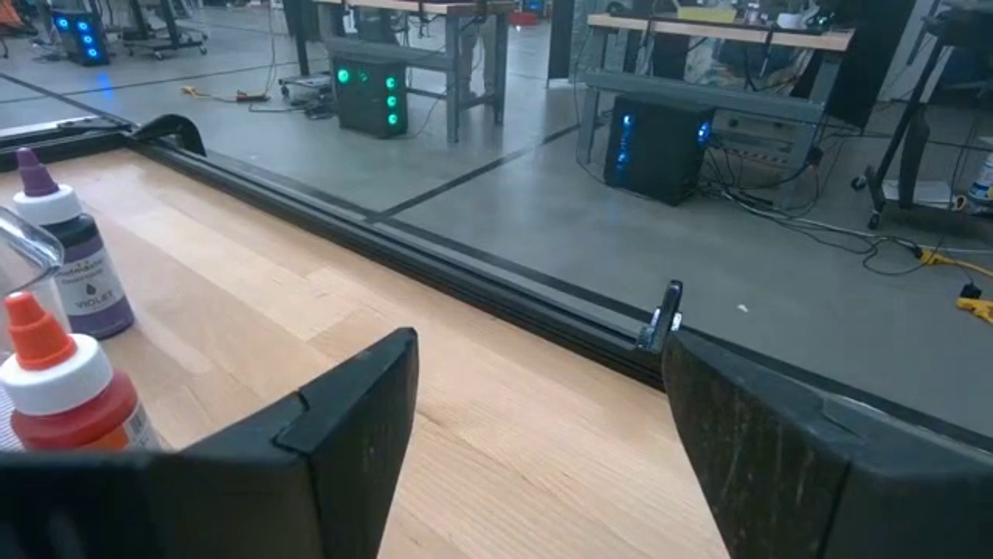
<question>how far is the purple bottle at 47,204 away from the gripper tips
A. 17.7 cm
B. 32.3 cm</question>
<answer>B</answer>
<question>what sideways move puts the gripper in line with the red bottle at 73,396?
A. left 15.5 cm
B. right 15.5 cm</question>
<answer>A</answer>
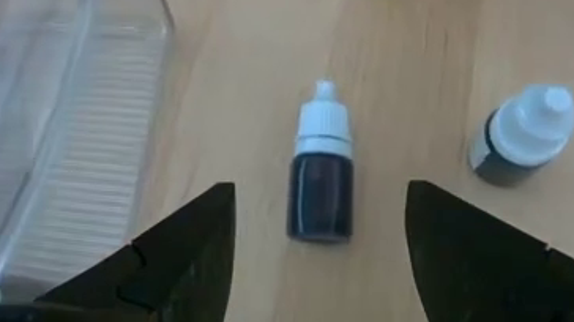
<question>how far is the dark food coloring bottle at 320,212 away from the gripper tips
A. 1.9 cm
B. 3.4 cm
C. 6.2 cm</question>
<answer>B</answer>
